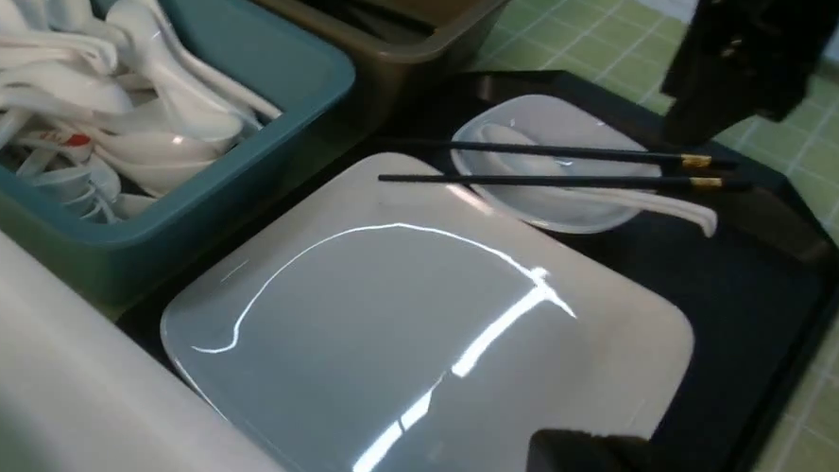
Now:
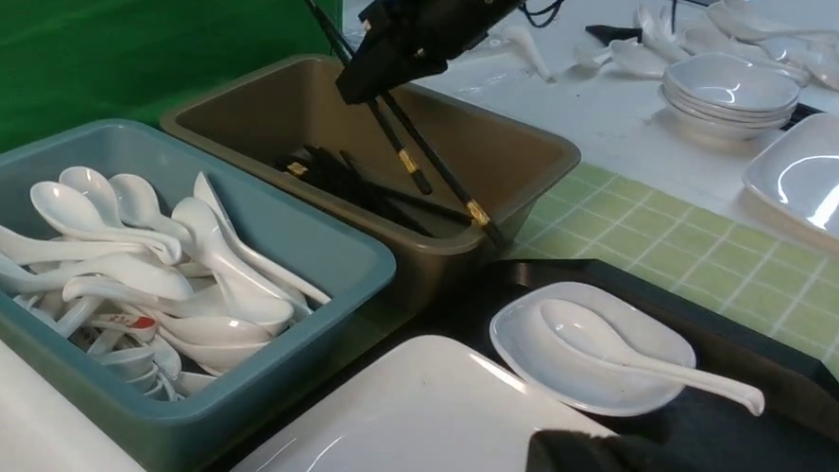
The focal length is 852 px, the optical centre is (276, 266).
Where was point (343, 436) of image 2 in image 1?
[295, 259]
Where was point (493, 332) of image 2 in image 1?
[454, 149]
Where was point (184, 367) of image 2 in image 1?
[124, 188]
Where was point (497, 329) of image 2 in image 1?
[458, 146]
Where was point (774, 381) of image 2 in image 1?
[732, 200]
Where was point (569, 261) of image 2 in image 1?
[535, 73]
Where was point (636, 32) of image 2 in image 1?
out of view
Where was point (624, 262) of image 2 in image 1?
[592, 74]
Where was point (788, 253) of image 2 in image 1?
hidden
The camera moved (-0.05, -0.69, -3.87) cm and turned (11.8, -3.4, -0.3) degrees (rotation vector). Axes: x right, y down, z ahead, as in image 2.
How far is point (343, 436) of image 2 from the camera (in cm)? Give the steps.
In image 1: (295, 259)
Lens distortion: small
Without the rotation = (295, 259) rotated by (-11.8, 3.4, 0.3) degrees = (346, 437)
Parallax in x = 346 − 343 = 3 px, too small to triangulate
Depth by eye ≈ 55.0 cm
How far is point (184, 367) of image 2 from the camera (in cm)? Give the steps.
In image 1: (124, 188)
Lens distortion: small
Without the rotation = (124, 188) rotated by (-11.8, 3.4, 0.3) degrees = (176, 363)
Parallax in x = 176 − 184 = -8 px, too small to triangulate
Depth by eye ≈ 57.3 cm
